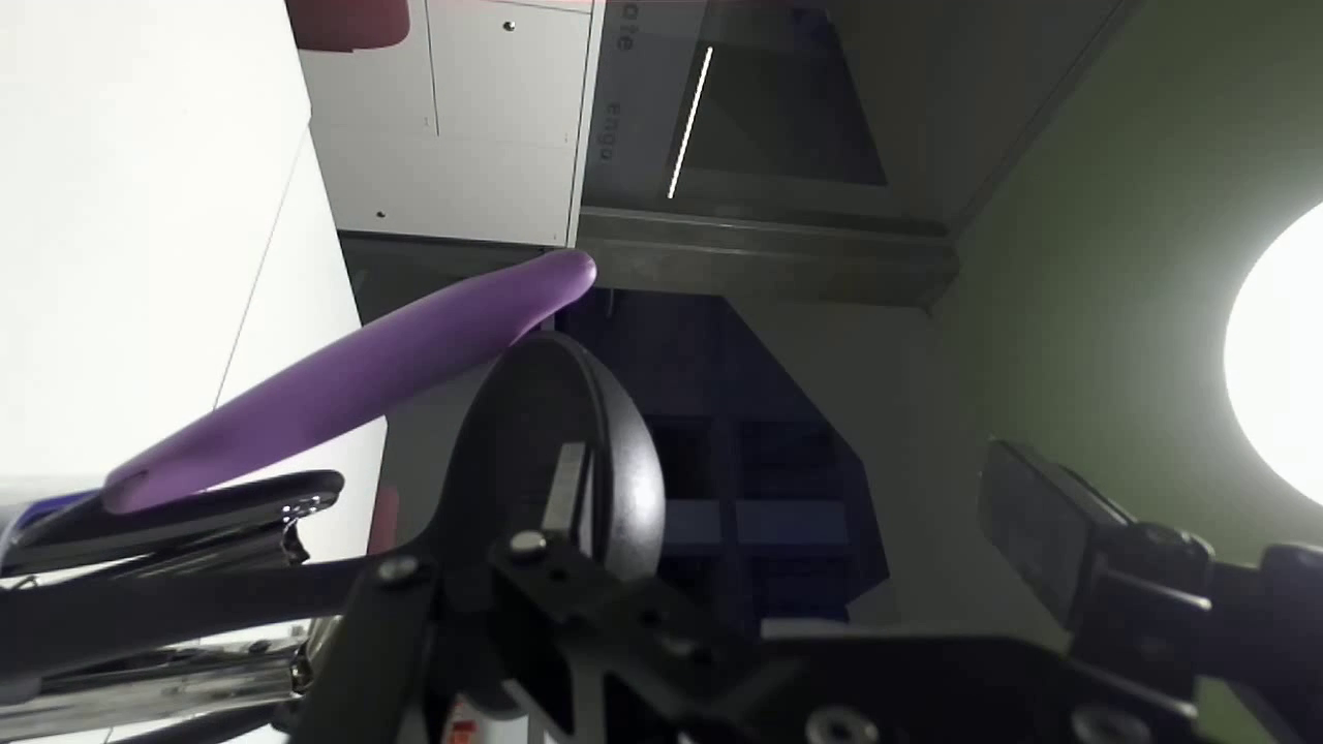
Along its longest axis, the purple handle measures 13 cm.
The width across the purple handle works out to 2 cm.
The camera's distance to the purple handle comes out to 19 cm.
